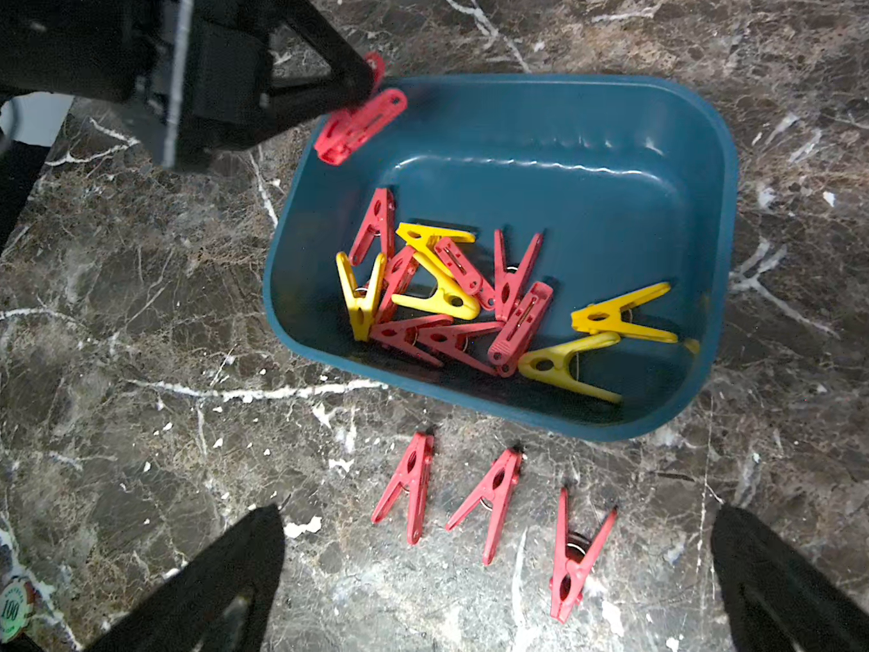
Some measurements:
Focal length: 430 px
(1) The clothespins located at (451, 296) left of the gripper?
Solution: yes
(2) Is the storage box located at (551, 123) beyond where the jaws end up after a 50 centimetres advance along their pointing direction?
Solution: no
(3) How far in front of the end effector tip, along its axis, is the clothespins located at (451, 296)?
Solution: 181 millimetres
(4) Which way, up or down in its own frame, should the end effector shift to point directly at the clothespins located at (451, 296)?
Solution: down
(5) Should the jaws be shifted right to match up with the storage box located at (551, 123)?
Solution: yes
